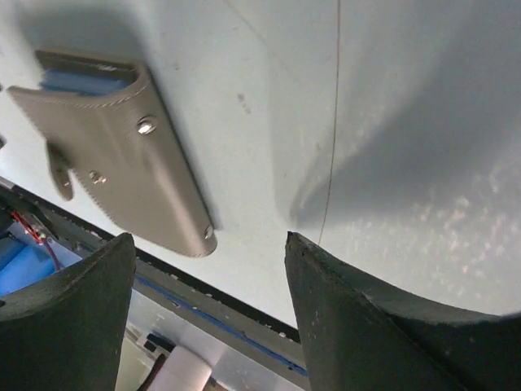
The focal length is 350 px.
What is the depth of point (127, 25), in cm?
11.6
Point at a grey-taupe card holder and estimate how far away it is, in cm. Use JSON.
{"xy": [103, 126], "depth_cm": 13.3}
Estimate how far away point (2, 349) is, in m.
0.055
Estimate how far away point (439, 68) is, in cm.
7.4
